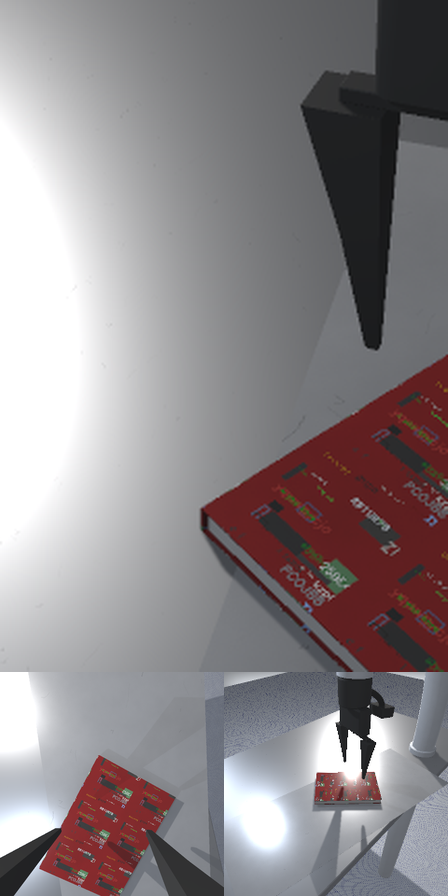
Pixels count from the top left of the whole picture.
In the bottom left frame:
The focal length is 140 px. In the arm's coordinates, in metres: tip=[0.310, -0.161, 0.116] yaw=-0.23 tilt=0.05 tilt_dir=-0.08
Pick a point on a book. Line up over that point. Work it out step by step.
Book: at (106, 829)
Where the gripper would land: (105, 817)
Error right in the picture ≈ 0.002 m
Error up in the picture ≈ -0.018 m
Picture right, in the arm's axes = (cos(yaw), sin(yaw)) = (cos(-0.23), sin(-0.23)) = (0.974, -0.228)
Picture up, in the arm's axes = (-sin(yaw), cos(yaw)) = (0.228, 0.974)
Move = error right * picture right + error up * picture up = 0.002 * (0.974, -0.228) + (-0.018) * (0.228, 0.974) = (-0.002, -0.018) m
Target = tip + move = (0.310, -0.161) + (-0.002, -0.018) = (0.308, -0.179) m
Distance to move = sqrt((-0.002)^2 + (-0.018)^2) = 0.018 m
Lined up already (within 0.02 m)? 0.018 < 0.02, so yes
